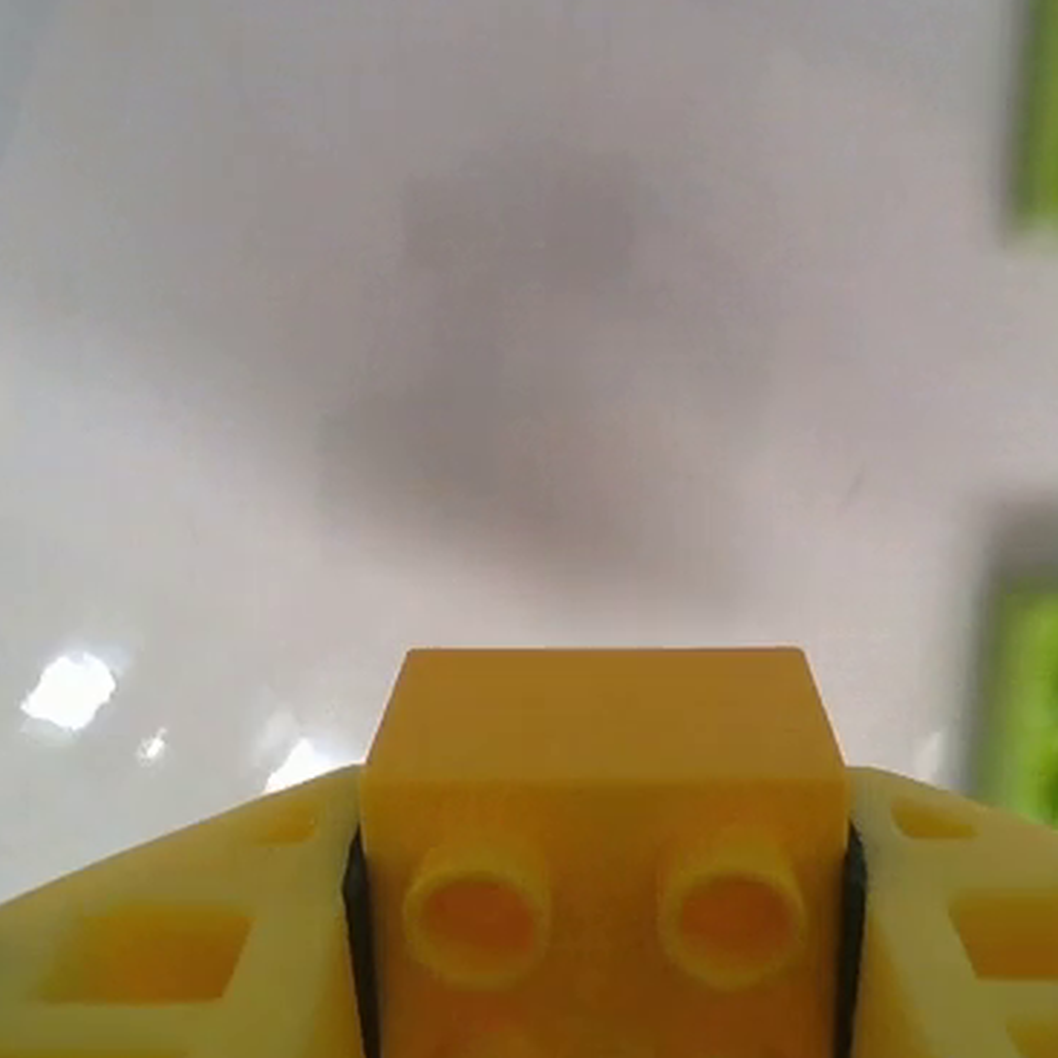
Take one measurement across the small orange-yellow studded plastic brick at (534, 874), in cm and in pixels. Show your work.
Physical span ≈ 3.1 cm
Endpoints: (370, 874), (840, 874)
Apparent span = 840 − 370 = 470 px
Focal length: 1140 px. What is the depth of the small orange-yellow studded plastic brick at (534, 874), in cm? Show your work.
Depth = focal length × physical span ÷ apparent span = 1140 × 3.1 ÷ 470 = 7.5 cm
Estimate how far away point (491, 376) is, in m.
0.14
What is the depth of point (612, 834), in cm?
7.2
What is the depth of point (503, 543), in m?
0.15
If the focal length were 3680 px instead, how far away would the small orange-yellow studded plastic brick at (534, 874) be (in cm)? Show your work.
Depth = focal length × physical span ÷ apparent span = 3680 × 3.1 ÷ 470 = 24.3 cm
